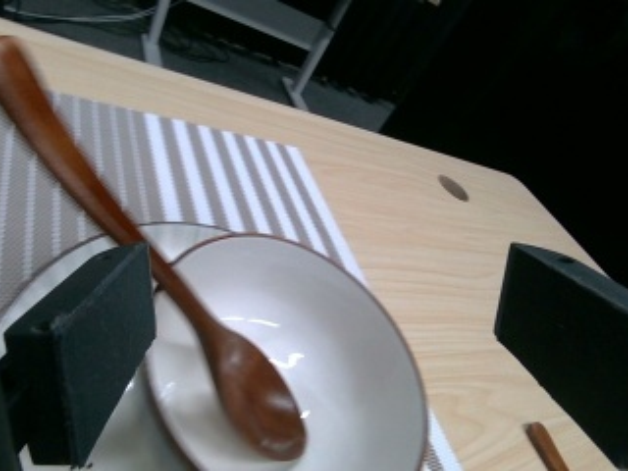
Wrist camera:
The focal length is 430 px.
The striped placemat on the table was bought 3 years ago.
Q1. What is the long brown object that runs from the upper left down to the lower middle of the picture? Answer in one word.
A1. Spoon

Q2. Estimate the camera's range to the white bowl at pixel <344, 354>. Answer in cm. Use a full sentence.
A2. The distance from the camera to the white bowl at pixel <344, 354> is 20.2 cm.

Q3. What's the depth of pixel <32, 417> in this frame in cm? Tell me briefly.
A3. From the lens, pixel <32, 417> is about 5.9 cm away.

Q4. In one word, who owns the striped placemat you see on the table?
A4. Unknown

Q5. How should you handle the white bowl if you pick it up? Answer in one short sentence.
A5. Grip its rim gently and keep it level so that nothing slides out and it doesn't chip.

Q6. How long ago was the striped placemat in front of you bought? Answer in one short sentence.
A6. The striped placemat was bought 3 years ago.

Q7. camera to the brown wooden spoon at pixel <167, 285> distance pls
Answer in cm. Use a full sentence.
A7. From the look of it, the brown wooden spoon at pixel <167, 285> is 14.2 cm from the camera.

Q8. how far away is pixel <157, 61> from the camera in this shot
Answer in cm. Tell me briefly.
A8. Pixel <157, 61> sits 175.5 cm from the camera.

